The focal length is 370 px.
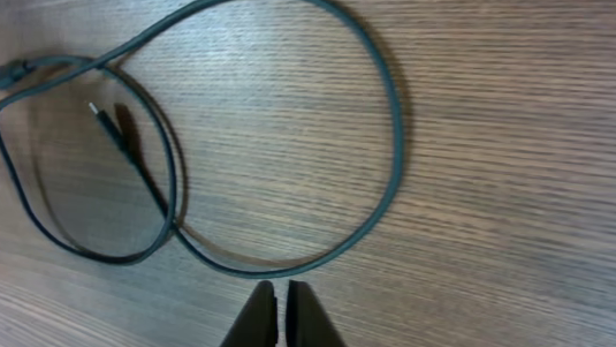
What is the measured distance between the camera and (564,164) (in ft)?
0.473

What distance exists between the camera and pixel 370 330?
0.648 feet

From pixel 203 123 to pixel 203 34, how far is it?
0.147 ft

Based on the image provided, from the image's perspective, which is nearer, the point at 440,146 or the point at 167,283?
the point at 440,146

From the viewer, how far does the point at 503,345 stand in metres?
0.175

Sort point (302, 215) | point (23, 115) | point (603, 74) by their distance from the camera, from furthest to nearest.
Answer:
1. point (23, 115)
2. point (302, 215)
3. point (603, 74)

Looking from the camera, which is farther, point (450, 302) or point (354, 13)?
point (450, 302)

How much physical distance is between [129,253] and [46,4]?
0.525 feet

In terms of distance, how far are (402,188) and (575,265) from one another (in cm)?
7.2

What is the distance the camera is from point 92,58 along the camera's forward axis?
0.667 feet

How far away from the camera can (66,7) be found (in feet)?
0.651

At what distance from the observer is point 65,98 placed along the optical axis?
22.0 centimetres

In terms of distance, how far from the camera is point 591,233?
0.488 ft

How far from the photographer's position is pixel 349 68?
0.159m

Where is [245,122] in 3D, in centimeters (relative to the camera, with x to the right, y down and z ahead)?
(-3.1, -2.5, 18.3)

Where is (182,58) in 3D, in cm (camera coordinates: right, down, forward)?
(-6.4, -5.8, 18.4)

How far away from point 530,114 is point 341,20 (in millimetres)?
81
